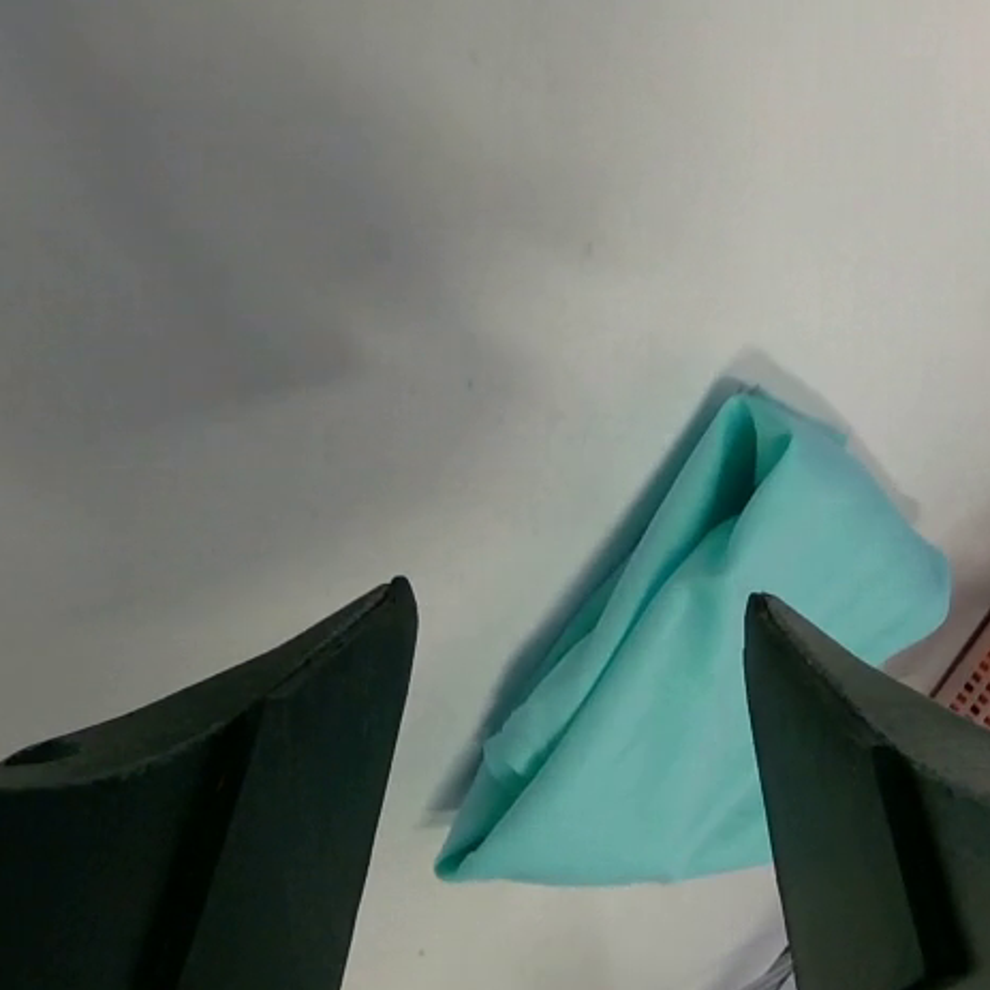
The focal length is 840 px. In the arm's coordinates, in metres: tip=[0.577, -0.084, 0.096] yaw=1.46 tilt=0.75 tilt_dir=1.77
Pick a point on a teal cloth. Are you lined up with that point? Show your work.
Teal cloth: pixel (616, 779)
Where the gripper would land, going straight down: (376, 433)
Error right in the picture ≈ 0.051 m
Error up in the picture ≈ -0.157 m
Picture right, in the arm's axes = (cos(yaw), sin(yaw)) = (cos(1.46), sin(1.46)) = (0.111, 0.994)
Picture up, in the arm's axes = (-sin(yaw), cos(yaw)) = (-0.994, 0.111)
Move = error right × picture right + error up × picture up = 0.051 × (0.111, 0.994) + (-0.157) × (-0.994, 0.111) = (0.162, 0.033) m
Goal = tip + move = (0.577, -0.084) + (0.162, 0.033) = (0.739, -0.051) m
Length of the move = √(0.162² + 0.033²) = 0.165 m
Lined up (within 0.02 m)? 0.165 ≥ 0.02, so no
